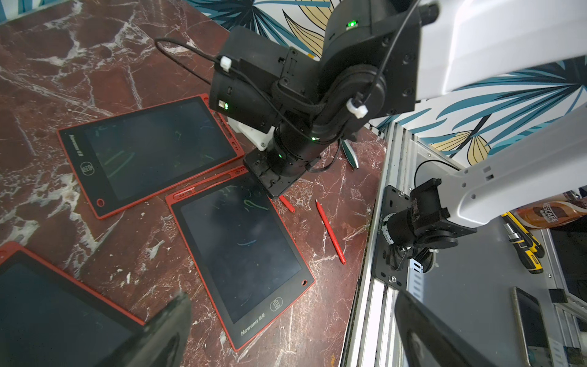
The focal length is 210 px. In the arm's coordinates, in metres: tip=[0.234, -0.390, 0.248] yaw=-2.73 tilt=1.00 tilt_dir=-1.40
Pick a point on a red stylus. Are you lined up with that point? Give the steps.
Red stylus: at (321, 210)
Spot straight below the gripper: (235, 299)
Offset right in the image: about 0.142 m
Offset up in the image: about 0.138 m
Image right, in the arm's axes = (cos(yaw), sin(yaw)) = (cos(-2.73), sin(-2.73)) = (-0.916, -0.400)
Image up, in the arm's axes = (-sin(yaw), cos(yaw)) = (0.400, -0.916)
Move = offset right * image right + offset up * image up = 0.142 * (-0.916, -0.400) + 0.138 * (0.400, -0.916) = (-0.075, -0.183) m
Goal = tip + move = (0.234, -0.390) + (-0.075, -0.183) = (0.159, -0.573) m
Length of the move = sqrt((-0.075)^2 + (-0.183)^2) = 0.198 m
Lined up (within 0.02 m)? 0.198 >= 0.02, so no
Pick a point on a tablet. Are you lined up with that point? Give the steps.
Tablet: at (139, 152)
Spot straight below the gripper: (235, 299)
Offset right in the image: about -0.169 m
Offset up in the image: about 0.190 m
Image right, in the arm's axes = (cos(yaw), sin(yaw)) = (cos(-2.73), sin(-2.73)) = (-0.916, -0.400)
Image up, in the arm's axes = (-sin(yaw), cos(yaw)) = (0.400, -0.916)
Move = offset right * image right + offset up * image up = -0.169 * (-0.916, -0.400) + 0.190 * (0.400, -0.916) = (0.231, -0.106) m
Goal = tip + move = (0.234, -0.390) + (0.231, -0.106) = (0.465, -0.496) m
Length of the move = sqrt(0.231^2 + (-0.106)^2) = 0.254 m
Lined up (within 0.02 m)? 0.254 >= 0.02, so no
